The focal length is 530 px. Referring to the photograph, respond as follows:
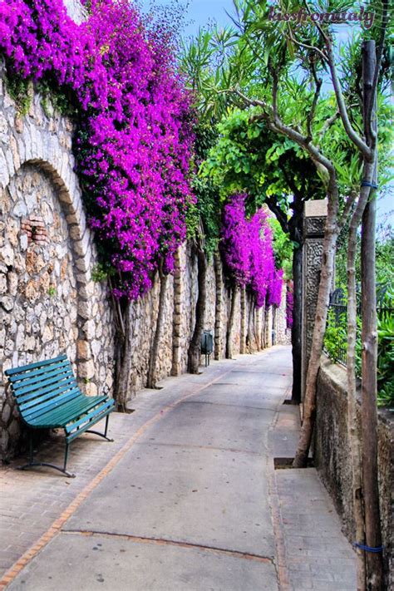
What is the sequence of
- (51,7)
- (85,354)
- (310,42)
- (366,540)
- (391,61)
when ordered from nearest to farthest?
1. (366,540)
2. (391,61)
3. (310,42)
4. (51,7)
5. (85,354)

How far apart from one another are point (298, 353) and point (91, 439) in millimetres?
4635

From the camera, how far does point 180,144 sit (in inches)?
369

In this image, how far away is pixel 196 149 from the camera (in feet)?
37.1

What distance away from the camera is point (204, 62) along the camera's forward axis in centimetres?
539

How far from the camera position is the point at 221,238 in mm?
14555

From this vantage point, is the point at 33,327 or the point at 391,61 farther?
the point at 33,327

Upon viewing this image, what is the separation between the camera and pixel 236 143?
8836 mm

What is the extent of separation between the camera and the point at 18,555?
3252 mm

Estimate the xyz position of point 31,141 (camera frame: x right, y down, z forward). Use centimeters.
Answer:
(-165, -153, 529)

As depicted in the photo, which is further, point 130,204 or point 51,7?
point 130,204

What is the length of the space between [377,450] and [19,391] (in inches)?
126

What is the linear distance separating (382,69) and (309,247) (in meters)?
3.54

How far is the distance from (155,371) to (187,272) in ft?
9.90

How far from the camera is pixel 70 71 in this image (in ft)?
19.1

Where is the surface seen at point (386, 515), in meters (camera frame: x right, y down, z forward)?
(0.96, 1.11, 2.68)

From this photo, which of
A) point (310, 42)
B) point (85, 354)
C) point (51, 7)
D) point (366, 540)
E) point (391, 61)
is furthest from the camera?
point (85, 354)

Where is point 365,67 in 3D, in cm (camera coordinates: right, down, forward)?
(81, -110, 257)

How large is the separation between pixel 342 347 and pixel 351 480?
1632 mm

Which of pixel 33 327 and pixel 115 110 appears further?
pixel 115 110

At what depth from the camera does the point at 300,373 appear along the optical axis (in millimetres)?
9352

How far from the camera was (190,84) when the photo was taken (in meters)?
5.96

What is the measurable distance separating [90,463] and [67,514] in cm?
128
